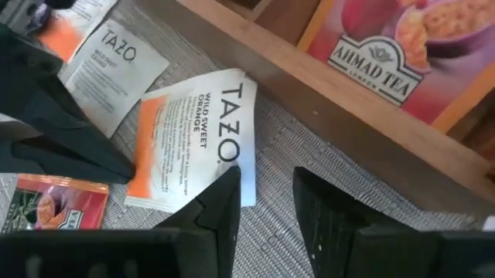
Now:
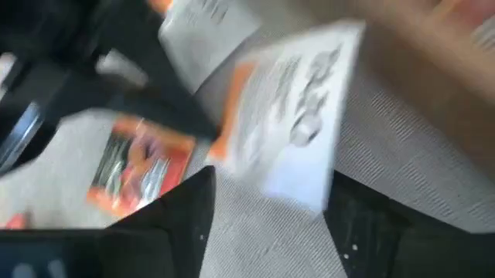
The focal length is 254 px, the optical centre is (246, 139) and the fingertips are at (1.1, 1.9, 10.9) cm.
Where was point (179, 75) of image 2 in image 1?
[94, 120]
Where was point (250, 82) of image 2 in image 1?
[165, 113]
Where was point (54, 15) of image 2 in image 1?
out of view
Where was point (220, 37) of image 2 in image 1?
[133, 78]
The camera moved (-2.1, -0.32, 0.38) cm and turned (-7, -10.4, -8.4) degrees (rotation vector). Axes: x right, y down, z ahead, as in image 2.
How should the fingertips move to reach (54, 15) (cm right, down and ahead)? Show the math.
Match in image 1: out of view, so can't triangulate
Estimated depth ≈ 10.9 cm
Right of the camera ≈ -8.4 cm
Down from the camera ≈ -5.4 cm
Offset = (right, down, depth) - fingertips = (-8.4, -5.4, 10.9) - (1.1, 1.9, 10.9) = (-9.5, -7.3, 0.0) cm
If I closed now, would that point be between the fingertips? no
